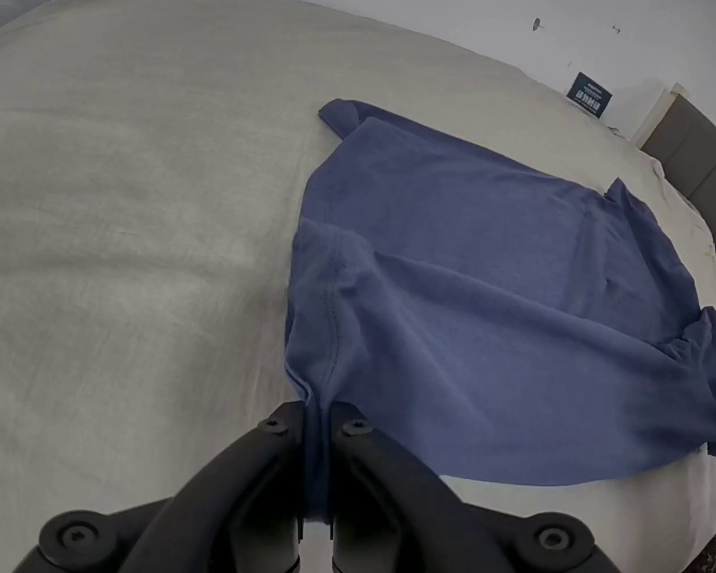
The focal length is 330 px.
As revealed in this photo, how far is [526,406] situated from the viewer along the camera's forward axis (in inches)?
7.58

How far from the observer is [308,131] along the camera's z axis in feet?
0.87

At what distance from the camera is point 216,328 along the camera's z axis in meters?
0.16

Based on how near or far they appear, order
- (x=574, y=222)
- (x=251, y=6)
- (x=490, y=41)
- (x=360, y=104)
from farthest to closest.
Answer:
1. (x=490, y=41)
2. (x=251, y=6)
3. (x=574, y=222)
4. (x=360, y=104)

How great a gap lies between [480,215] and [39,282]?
326 mm

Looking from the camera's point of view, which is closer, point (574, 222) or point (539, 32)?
point (574, 222)

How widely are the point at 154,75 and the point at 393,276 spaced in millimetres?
336

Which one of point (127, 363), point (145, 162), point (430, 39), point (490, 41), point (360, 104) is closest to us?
point (127, 363)

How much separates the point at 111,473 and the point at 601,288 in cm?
39.6

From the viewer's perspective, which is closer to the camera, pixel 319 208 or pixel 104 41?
pixel 319 208

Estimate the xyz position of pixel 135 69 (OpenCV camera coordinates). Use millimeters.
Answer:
(-251, -250, 259)

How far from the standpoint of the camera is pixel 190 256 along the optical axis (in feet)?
0.57

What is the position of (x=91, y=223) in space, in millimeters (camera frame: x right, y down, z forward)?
(-172, -39, 162)

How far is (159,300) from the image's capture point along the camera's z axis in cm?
15.5

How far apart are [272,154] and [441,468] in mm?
247

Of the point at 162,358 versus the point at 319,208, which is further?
the point at 319,208

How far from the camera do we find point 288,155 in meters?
0.24

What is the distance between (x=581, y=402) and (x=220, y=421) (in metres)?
0.25

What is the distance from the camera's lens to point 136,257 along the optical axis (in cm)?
16.3

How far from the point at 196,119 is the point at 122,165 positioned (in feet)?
0.27

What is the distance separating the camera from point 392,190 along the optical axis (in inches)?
9.58

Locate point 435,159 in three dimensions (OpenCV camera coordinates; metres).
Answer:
(0.073, -0.114, 0.280)

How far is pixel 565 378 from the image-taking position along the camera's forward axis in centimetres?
21.1
